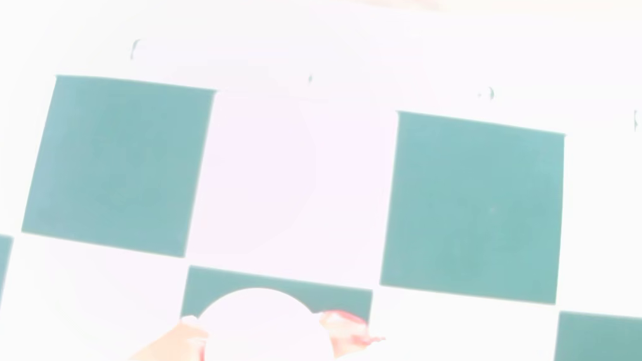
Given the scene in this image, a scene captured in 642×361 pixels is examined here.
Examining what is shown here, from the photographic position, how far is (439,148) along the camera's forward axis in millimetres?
161

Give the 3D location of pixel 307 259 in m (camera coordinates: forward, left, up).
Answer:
(0.155, 0.002, -0.016)

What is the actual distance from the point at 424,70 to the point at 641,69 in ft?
0.175

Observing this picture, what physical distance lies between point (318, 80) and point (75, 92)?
0.054 m

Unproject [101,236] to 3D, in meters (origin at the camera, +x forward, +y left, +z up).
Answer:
(0.157, 0.045, -0.012)

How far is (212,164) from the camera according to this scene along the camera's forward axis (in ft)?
0.527

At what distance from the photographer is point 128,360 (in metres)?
0.148

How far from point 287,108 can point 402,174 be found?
0.028m

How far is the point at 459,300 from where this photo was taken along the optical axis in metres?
0.151

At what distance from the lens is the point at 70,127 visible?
16.4 centimetres

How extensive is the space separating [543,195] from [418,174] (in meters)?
0.027

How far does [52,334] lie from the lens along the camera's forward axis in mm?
151

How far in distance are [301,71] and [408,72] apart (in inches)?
0.91

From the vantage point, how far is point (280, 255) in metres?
0.155

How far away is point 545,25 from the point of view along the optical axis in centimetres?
16.9

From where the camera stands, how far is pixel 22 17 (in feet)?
0.566

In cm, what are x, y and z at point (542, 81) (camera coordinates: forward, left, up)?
(16.5, -4.9, 2.2)

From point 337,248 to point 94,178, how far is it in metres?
0.053
